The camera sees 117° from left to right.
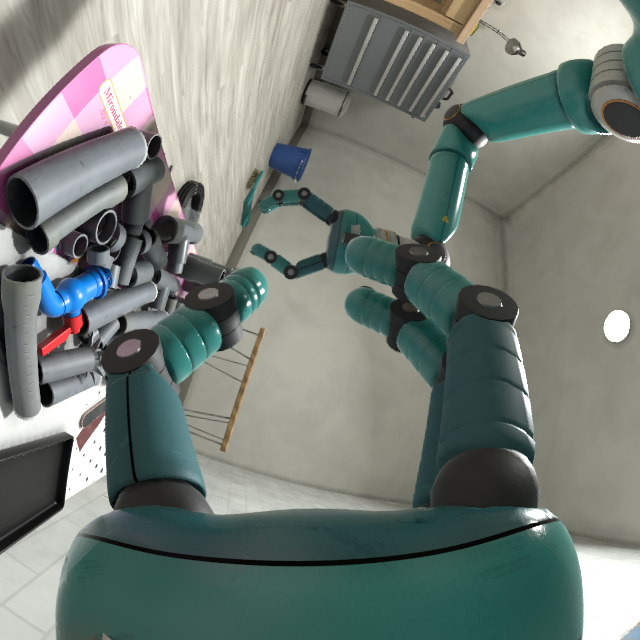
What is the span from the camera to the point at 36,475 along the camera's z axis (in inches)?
7.09

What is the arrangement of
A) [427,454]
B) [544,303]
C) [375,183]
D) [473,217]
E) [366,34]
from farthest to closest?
[473,217]
[375,183]
[544,303]
[366,34]
[427,454]

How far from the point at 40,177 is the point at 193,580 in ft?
0.624

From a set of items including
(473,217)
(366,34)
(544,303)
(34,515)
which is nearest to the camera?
(34,515)

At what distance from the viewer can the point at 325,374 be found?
6.957ft

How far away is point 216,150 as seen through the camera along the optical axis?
3.493 ft

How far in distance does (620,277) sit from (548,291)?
743 mm

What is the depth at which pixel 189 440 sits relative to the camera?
65 millimetres

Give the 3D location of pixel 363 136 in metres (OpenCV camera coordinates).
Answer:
(0.433, -1.829, 2.740)

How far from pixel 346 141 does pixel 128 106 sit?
314.2cm

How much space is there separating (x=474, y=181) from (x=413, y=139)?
0.800 meters

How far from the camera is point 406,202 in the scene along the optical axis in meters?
2.767

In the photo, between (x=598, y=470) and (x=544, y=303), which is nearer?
(x=598, y=470)

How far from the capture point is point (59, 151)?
134mm

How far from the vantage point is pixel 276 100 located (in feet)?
4.978

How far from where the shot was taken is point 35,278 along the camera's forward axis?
0.136 metres

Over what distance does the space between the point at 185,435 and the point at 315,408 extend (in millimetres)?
2053

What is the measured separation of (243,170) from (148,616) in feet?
6.021

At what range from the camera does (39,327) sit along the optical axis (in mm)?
173

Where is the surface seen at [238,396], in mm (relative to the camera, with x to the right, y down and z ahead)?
(-269, 252, 989)

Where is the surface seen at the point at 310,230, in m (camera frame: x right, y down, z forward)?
(-0.075, -0.707, 2.409)

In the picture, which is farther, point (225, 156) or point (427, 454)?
point (225, 156)

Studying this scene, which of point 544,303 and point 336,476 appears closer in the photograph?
point 336,476
